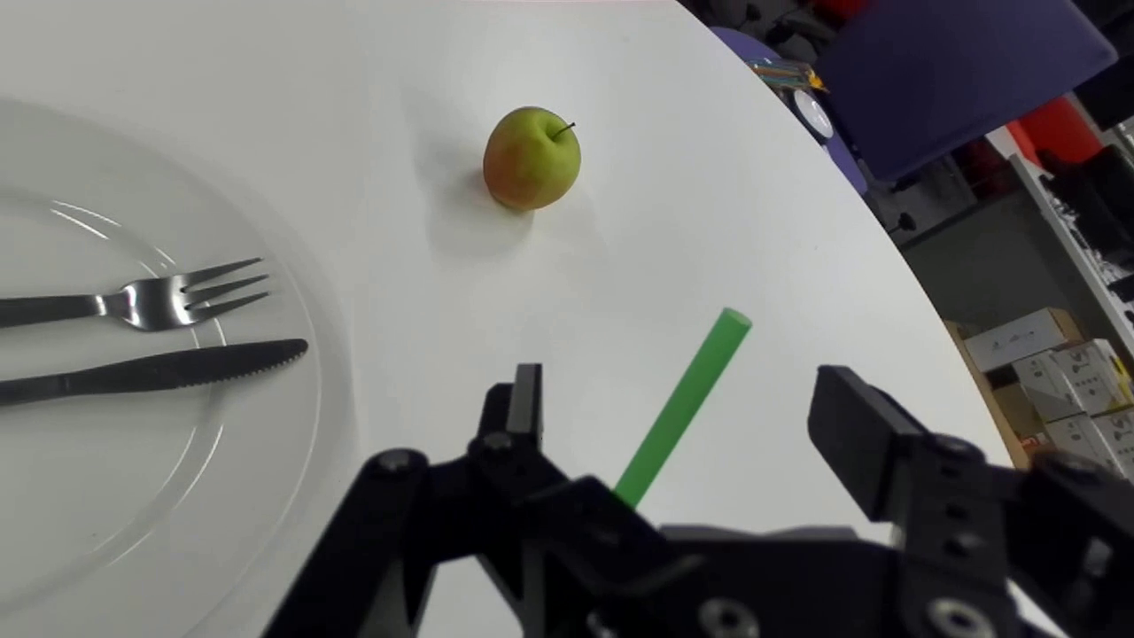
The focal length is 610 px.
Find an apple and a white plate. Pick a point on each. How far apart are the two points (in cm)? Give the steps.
Apple: pixel (533, 158), depth: about 40.7 cm
White plate: pixel (151, 479), depth: about 24.6 cm
Gap in the image plane: about 22.8 cm
Depth gap = 40.7 - 24.6 = 16.1 cm
Distance = sqrt(gap in the image plane^2 + depth gap^2) = sqrt(22.8^2 + 16.1^2) = 27.9 cm
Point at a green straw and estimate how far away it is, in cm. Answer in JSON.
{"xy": [730, 329], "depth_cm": 14.5}
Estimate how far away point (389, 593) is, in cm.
8.5
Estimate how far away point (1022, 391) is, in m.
1.719
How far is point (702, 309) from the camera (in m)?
0.537
